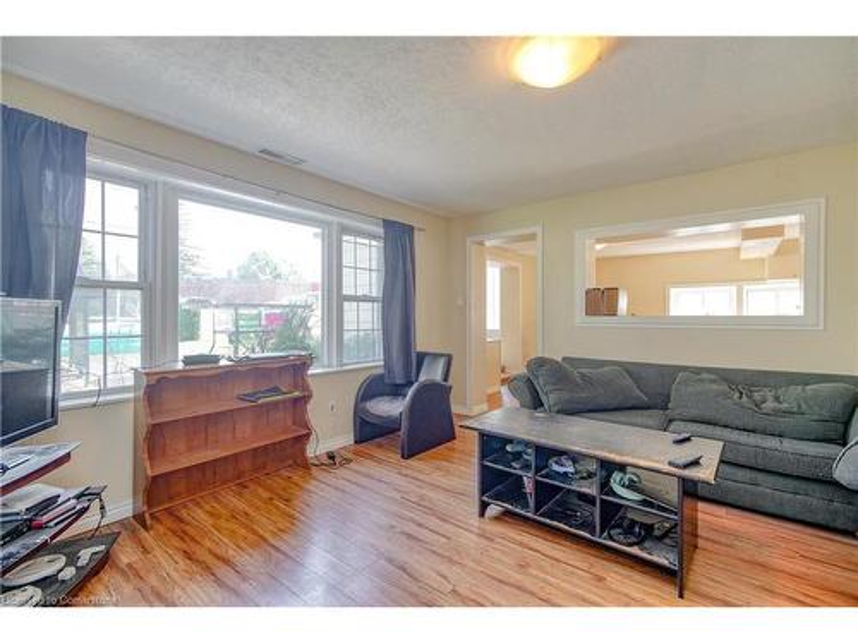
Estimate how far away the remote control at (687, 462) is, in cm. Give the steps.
Edge pixels: (667, 463), (702, 458)
Real span across the view ~ 15.4 cm
Span in pixels = sqrt((702 - 667)**2 + (463 - 458)**2) = 35 px
Focal length ~ 380 px
Depth = focal length * real span / span in pixels = 380 * 15.4 / 35 = 167.2 cm
